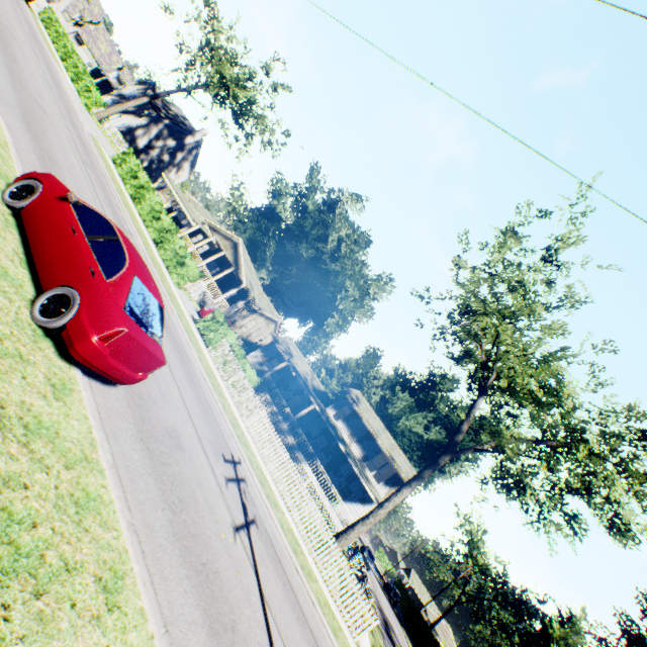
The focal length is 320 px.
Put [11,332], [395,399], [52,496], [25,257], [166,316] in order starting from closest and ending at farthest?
[52,496], [11,332], [25,257], [166,316], [395,399]

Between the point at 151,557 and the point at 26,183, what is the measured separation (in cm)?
717

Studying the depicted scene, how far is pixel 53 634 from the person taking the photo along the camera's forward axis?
2785 mm

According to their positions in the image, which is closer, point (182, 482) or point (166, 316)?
point (182, 482)

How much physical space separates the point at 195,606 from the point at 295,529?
10287 mm

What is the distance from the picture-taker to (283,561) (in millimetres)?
10352

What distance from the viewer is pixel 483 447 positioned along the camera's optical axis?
17562 mm

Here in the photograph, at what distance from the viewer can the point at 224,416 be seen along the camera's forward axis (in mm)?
13688

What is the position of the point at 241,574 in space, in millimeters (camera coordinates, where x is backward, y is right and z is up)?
(-7000, -1783, -5436)

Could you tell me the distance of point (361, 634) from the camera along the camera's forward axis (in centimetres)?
1299

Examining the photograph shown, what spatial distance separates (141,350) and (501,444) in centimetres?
1649

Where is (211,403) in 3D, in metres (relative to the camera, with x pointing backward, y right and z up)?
(-13.05, -4.51, -3.24)

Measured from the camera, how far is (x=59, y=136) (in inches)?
547

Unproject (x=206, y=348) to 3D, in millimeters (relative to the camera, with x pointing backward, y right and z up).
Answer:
(-18719, -6756, -1433)

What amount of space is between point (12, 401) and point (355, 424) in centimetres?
3199

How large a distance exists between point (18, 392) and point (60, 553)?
1917 millimetres

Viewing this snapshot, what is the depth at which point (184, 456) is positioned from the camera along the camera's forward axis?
7.67 m

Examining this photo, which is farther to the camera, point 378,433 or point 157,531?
point 378,433

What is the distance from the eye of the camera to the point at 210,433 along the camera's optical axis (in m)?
10.7

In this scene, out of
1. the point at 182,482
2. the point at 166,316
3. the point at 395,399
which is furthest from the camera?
the point at 395,399

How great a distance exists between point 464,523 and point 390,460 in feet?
114

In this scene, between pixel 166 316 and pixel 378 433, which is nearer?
pixel 166 316

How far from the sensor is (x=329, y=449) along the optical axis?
107 ft
